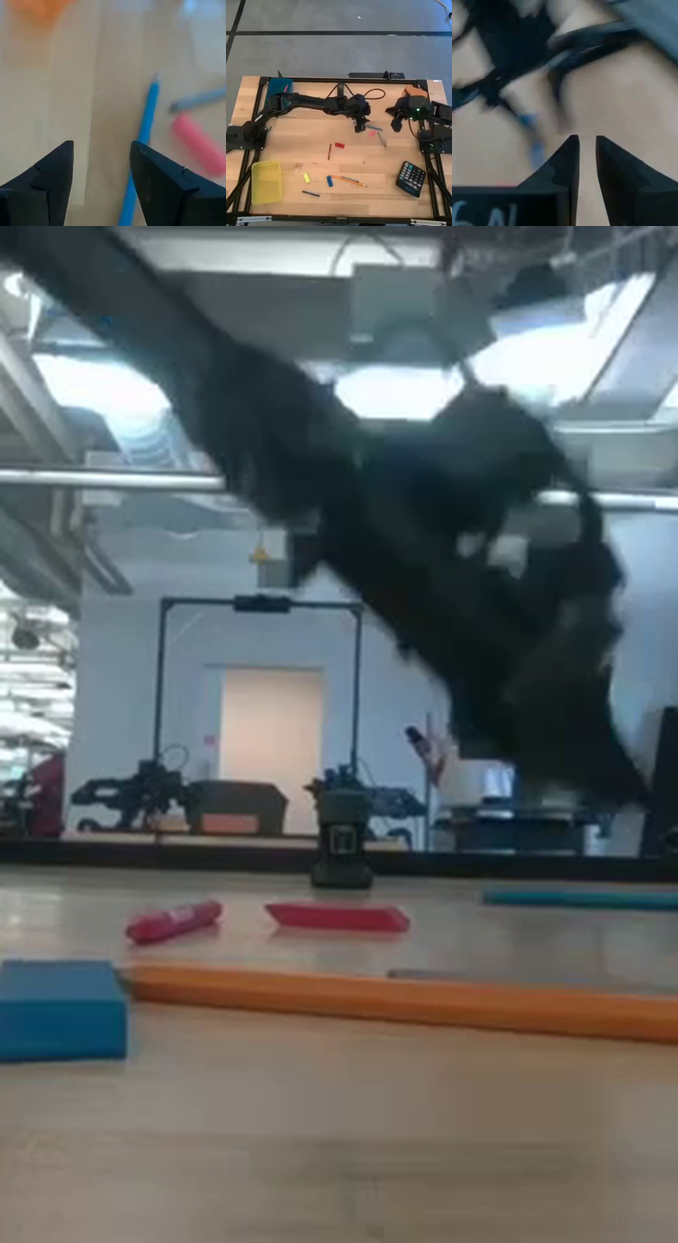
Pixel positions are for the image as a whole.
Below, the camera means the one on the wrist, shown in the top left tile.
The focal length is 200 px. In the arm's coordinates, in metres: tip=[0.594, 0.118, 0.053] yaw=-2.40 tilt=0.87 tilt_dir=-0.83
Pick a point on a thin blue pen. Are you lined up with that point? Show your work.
Thin blue pen: at (148, 113)
Where the gripper would land if it went straight down: (99, 170)
Gap right in the picture ≈ 0.041 m
Gap up in the picture ≈ 0.044 m
Picture right, in the arm's axes = (cos(yaw), sin(yaw)) = (cos(-2.40), sin(-2.40)) = (-0.737, -0.675)
Picture up, in the arm's axes = (-sin(yaw), cos(yaw)) = (0.675, -0.737)
Move = gap right * picture right + gap up * picture up = 0.041 * (-0.737, -0.675) + 0.044 * (0.675, -0.737) = (-0.001, -0.060) m
Goal = tip + move = (0.594, 0.118) + (-0.001, -0.060) = (0.593, 0.058) m
Distance to move = sqrt((-0.001)^2 + (-0.060)^2) = 0.060 m
Lined up (within 0.02 m)? 0.060 >= 0.02, so no
